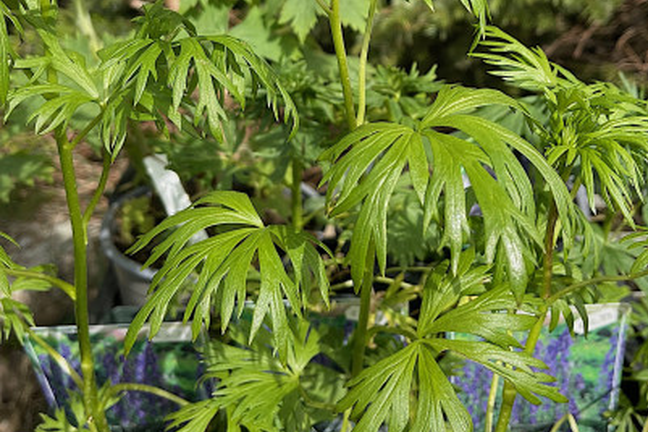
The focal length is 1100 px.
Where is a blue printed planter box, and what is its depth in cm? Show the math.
Location: (118, 368)
Edge pixels: (29, 356), (202, 390)
Apparent span = sqrt((202 - 29)**2 + (390 - 356)**2) = 176 px
Actual span ~ 12.0 cm
Depth = focal length * actual span / apparent span = 1100 * 12.0 / 176 = 75.0 cm
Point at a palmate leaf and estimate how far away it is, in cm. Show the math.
Location: (445, 183)
Edge pixels: (325, 157), (568, 199)
Apparent span = sqrt((568 - 325)**2 + (199 - 157)**2) = 247 px
Actual span ~ 11.8 cm
Depth = focal length * actual span / apparent span = 1100 * 11.8 / 247 = 52.6 cm
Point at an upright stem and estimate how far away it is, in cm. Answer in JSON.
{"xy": [67, 167], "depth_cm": 63.2}
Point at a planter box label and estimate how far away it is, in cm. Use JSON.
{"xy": [572, 379], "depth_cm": 74.8}
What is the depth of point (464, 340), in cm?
56.3
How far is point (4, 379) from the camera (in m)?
0.962
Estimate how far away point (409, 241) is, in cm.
78.0
